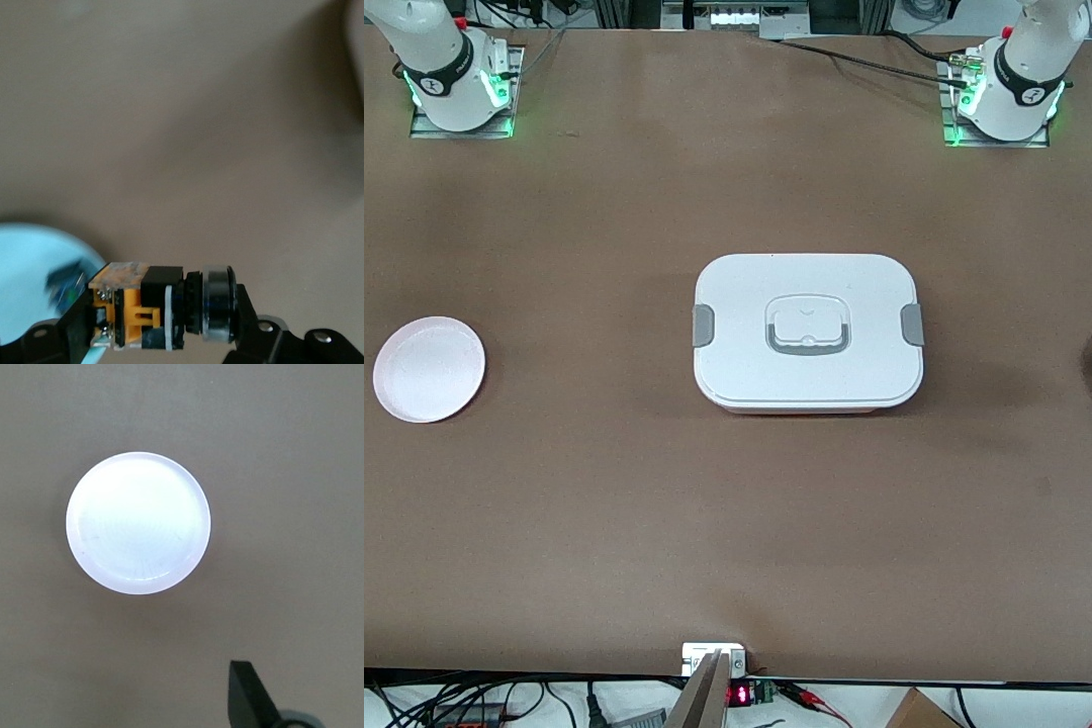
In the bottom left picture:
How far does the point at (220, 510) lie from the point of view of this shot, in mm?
It's about 550 millimetres away.
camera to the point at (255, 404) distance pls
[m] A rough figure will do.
Somewhere near 0.53 metres.
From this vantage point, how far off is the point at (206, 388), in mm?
518 millimetres or so.
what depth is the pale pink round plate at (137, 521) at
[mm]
Close to 541 millimetres.
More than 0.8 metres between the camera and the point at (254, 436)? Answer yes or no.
no
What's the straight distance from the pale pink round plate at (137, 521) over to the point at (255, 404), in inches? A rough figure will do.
approx 8 inches
